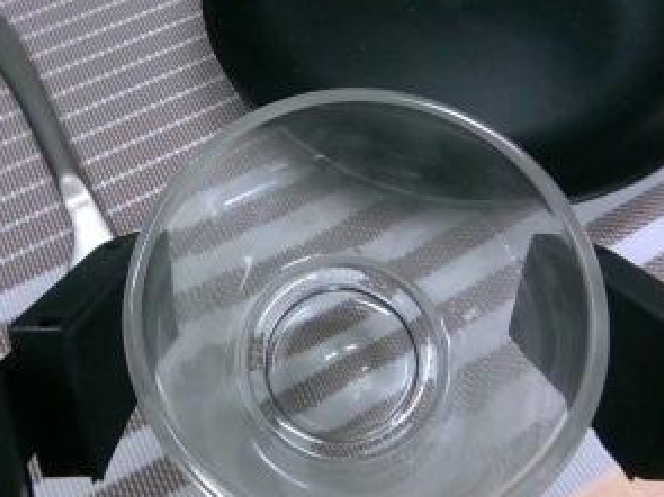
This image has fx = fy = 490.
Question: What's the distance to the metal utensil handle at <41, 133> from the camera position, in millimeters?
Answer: 189

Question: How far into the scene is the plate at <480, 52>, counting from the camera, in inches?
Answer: 8.2

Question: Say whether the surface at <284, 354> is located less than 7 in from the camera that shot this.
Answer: yes

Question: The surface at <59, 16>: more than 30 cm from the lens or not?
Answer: no

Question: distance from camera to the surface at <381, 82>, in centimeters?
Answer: 20.1

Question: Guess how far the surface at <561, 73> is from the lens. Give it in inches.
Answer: 8.0

